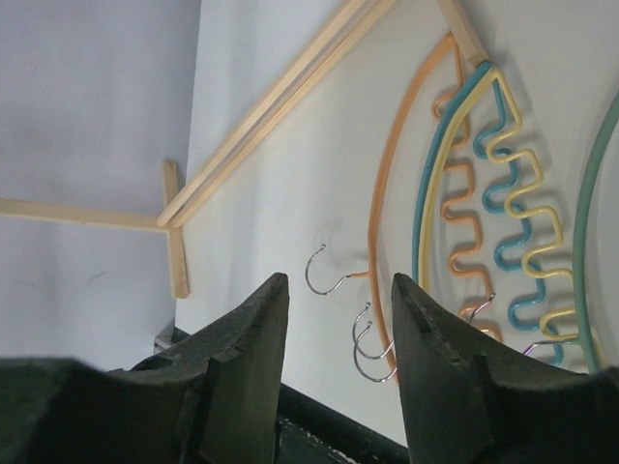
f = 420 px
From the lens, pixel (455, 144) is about 36.0cm away.
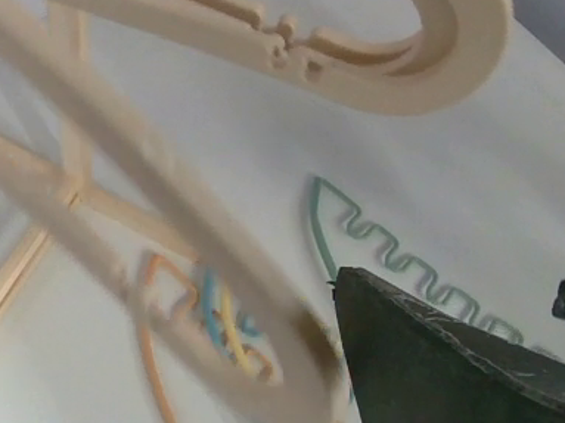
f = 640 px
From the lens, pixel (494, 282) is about 67.7cm away.
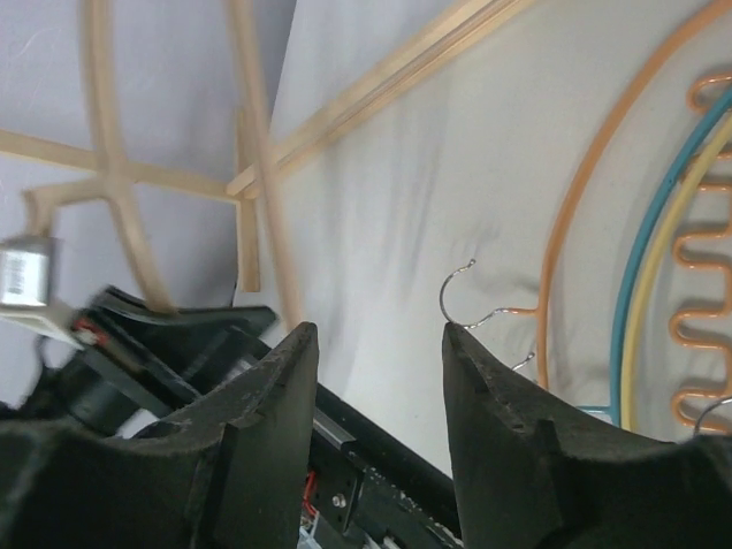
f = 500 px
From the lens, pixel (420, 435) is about 44.6cm away.
